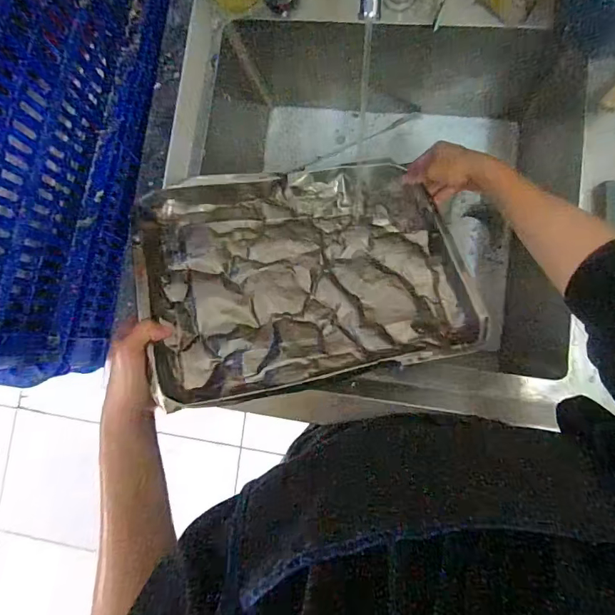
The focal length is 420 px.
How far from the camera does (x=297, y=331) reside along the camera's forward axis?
48.7 centimetres

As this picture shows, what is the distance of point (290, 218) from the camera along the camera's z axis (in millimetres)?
562

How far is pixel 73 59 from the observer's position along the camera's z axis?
0.427 m

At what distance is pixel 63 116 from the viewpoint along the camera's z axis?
1.418 ft

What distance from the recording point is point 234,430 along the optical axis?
4.765 ft

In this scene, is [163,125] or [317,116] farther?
[317,116]

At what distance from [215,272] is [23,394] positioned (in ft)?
4.790

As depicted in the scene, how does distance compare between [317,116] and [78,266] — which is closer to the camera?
[78,266]

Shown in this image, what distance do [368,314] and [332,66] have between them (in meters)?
0.508

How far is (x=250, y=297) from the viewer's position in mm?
497

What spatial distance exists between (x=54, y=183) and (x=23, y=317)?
0.460ft

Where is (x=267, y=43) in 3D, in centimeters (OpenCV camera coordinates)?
(-7.1, -47.6, 70.0)

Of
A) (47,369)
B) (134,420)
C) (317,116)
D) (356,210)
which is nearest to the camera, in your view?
(134,420)

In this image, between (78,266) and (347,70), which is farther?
(347,70)

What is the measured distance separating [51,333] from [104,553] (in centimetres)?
22.7

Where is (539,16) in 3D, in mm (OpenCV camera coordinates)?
(298, -375, 483)

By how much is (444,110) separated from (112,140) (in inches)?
22.40

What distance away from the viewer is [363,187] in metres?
0.586

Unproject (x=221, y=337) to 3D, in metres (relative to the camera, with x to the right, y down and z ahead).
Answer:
(-0.091, 0.028, 0.468)

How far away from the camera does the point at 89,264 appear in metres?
0.521

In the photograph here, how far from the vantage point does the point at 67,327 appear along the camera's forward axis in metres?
0.502

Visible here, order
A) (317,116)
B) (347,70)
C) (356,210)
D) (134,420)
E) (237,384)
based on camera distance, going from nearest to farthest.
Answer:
(134,420) → (237,384) → (356,210) → (347,70) → (317,116)

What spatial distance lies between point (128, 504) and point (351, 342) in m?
0.258
